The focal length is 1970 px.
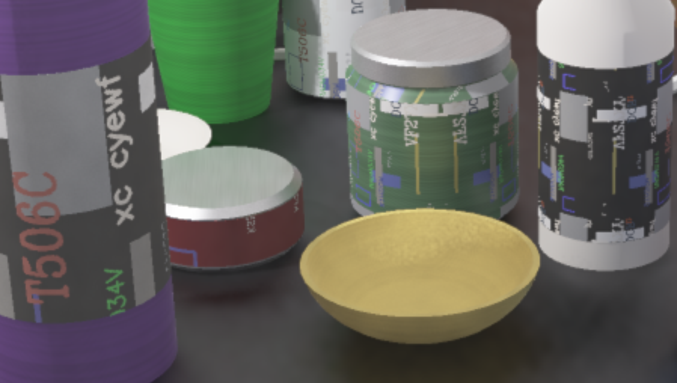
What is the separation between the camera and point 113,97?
819 millimetres

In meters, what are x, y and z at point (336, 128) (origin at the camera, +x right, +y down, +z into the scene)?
(-0.001, -0.036, 1.138)

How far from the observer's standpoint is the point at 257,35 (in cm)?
113.5

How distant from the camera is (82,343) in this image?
0.855 m

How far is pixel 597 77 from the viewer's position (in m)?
0.919

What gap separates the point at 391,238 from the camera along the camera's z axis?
96.0cm

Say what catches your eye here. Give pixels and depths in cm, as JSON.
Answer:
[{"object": "bottle", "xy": [605, 97], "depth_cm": 92.3}]

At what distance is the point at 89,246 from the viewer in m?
0.838

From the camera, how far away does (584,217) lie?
37.46 inches

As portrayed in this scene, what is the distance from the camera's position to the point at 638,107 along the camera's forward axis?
92.7 centimetres

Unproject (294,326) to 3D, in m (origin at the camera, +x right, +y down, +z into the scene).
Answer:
(-0.020, 0.063, 0.922)
